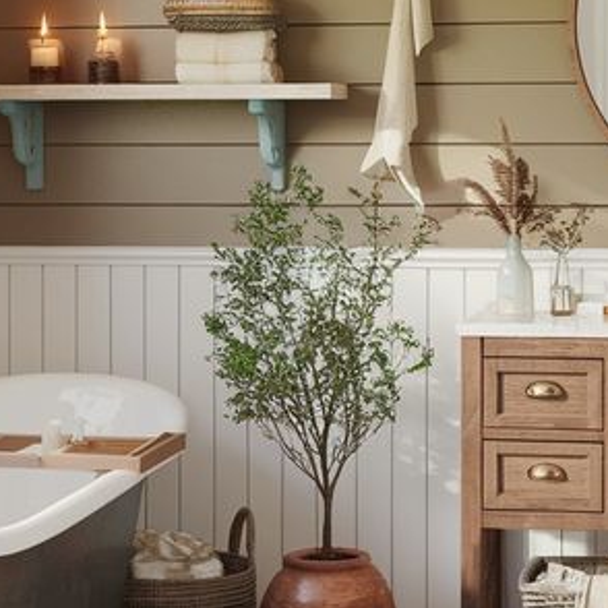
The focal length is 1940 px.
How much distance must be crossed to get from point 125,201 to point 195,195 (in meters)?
0.18

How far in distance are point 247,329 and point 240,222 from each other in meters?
0.27

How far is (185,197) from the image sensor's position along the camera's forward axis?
483 cm

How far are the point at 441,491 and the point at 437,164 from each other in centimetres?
80

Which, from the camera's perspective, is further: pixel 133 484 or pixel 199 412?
pixel 199 412

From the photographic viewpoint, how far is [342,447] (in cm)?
451

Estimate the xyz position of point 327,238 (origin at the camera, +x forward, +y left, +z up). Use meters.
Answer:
(4.72, -0.06, 0.16)

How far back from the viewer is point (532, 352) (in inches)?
163

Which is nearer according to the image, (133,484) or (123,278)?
(133,484)

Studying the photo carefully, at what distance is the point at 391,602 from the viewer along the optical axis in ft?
14.5

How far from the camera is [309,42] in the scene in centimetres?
473

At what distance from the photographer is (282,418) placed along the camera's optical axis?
179 inches

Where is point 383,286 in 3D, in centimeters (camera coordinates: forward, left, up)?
(457, -19, 4)

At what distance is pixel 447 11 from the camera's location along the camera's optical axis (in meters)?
4.65

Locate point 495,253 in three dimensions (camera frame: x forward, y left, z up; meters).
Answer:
(4.64, -0.46, 0.12)

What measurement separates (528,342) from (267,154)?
900mm

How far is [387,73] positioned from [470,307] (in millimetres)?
595

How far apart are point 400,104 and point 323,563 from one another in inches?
42.9

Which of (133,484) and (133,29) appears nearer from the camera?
(133,484)

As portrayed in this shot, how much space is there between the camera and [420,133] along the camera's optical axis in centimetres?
468

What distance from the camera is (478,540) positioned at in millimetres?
4213
